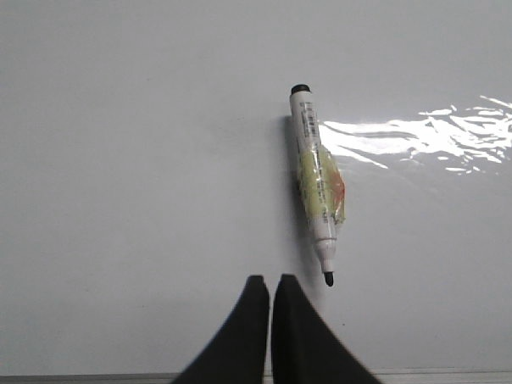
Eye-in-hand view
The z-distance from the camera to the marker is 10.0 inches.
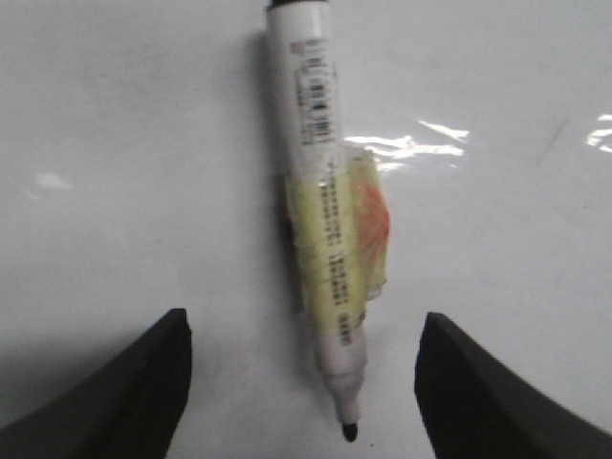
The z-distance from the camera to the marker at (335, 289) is 5.1 inches.
